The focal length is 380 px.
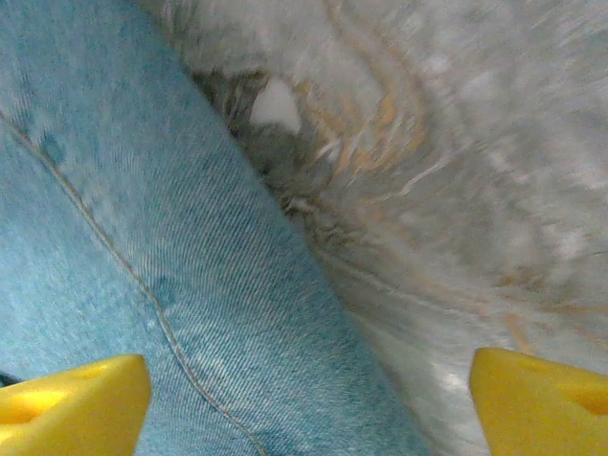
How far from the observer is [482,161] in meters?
0.111

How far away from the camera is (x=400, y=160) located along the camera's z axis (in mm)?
121

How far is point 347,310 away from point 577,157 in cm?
8.5

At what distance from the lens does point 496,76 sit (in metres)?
0.106

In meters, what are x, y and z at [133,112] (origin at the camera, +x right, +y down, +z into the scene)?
(-0.043, -0.029, 0.093)

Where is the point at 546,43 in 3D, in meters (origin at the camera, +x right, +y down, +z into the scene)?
(0.066, -0.050, 0.100)

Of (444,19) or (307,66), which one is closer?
(444,19)

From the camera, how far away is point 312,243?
0.139m

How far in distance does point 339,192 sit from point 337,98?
3.2 cm

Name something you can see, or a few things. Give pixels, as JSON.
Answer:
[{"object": "denim hem", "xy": [160, 285]}]

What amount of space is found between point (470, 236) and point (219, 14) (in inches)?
4.78

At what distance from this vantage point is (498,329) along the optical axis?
0.115 metres

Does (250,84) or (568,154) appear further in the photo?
(250,84)

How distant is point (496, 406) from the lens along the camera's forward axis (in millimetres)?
83

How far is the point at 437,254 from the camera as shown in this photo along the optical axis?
120 mm

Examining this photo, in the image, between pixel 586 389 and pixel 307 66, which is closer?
pixel 586 389

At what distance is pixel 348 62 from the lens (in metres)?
0.124

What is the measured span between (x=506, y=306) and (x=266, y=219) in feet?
0.255
